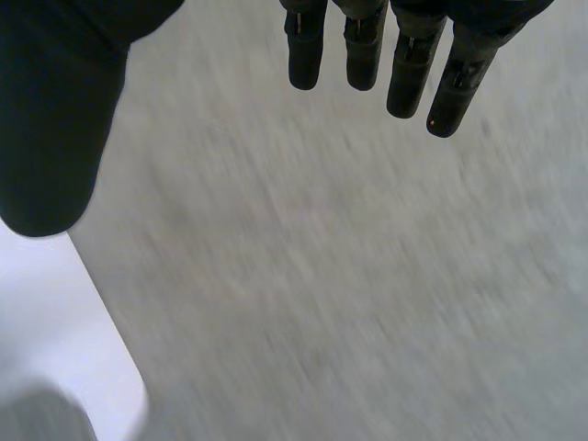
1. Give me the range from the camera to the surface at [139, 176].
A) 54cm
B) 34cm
A)
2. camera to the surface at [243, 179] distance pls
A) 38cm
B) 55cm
B)
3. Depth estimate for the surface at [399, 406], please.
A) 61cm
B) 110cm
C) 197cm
A)
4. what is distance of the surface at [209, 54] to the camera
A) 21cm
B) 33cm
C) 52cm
C)
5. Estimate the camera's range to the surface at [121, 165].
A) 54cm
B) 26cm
A)
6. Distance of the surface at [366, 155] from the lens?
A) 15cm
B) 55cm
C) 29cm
B)
